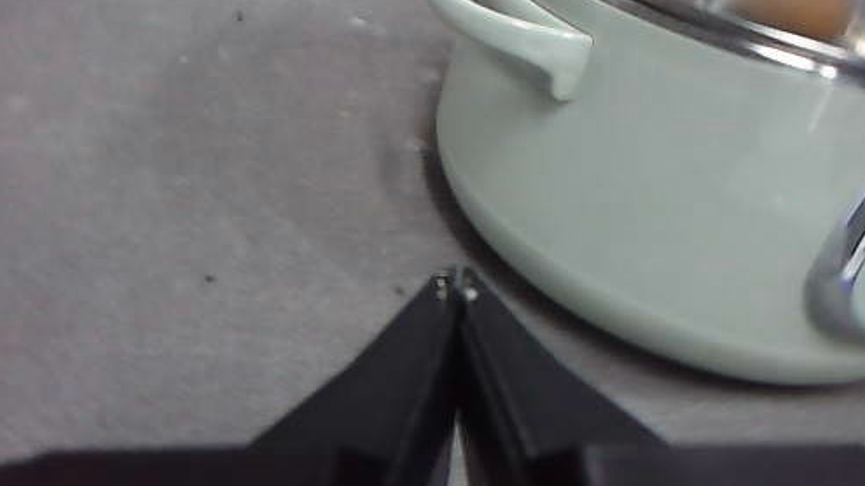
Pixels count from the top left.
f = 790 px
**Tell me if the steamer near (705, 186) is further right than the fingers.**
Yes

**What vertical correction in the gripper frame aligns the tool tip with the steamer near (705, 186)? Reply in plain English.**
For the arm to point straight at the steamer near (705, 186), its up/down shift in the tool frame is 2.9 cm down.

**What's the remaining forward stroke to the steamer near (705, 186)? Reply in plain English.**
The approach-axis offset between the TCP and the steamer near (705, 186) is 10.8 cm.

